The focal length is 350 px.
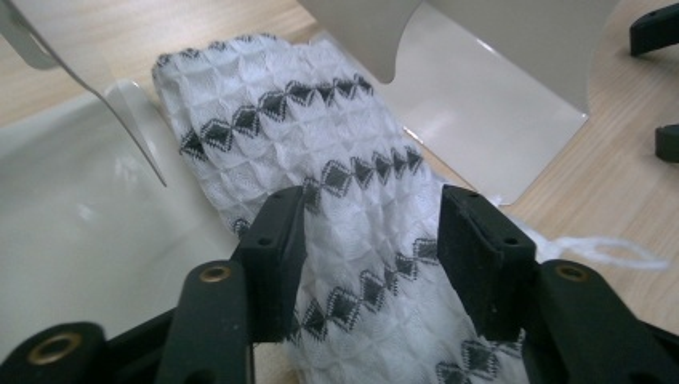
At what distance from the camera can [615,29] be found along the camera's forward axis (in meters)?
0.230

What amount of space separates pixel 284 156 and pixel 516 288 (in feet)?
0.267

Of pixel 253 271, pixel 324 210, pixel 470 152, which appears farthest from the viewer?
pixel 470 152

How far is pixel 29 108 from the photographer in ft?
0.502

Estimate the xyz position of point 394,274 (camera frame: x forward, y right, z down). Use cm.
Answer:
(11.6, 1.8, 2.7)

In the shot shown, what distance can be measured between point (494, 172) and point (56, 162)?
0.628ft

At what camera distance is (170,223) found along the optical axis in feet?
0.444

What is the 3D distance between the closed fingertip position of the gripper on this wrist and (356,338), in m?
0.038

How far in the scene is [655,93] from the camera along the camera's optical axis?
205 mm

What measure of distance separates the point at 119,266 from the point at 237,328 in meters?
0.097

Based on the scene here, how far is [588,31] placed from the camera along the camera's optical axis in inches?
6.44

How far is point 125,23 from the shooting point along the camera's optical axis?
0.603 feet

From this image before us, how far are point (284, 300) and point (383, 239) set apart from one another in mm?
55

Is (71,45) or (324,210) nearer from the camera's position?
(324,210)

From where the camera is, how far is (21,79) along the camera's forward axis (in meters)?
0.160

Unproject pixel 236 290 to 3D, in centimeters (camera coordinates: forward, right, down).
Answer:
(6.3, -1.9, 1.8)

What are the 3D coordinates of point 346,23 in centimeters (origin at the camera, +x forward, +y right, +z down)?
(16.5, 0.3, -8.0)

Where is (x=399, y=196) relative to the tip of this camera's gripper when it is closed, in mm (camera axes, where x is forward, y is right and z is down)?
(23, 14, -6)

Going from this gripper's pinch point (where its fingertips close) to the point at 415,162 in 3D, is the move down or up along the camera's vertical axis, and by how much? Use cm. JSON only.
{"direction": "up", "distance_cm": 2.0}

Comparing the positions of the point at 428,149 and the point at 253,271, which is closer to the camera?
the point at 253,271

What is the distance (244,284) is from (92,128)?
133 mm

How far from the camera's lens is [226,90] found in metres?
0.130

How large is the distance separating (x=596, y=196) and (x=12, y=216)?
9.81 inches

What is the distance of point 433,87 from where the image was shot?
0.185 m

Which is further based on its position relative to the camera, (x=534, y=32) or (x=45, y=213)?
(x=534, y=32)

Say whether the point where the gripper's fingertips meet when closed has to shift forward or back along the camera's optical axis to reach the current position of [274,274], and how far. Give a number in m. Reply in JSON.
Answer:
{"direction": "back", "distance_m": 0.043}

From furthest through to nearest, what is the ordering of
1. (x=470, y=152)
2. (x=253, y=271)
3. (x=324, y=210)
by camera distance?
(x=470, y=152) > (x=324, y=210) > (x=253, y=271)
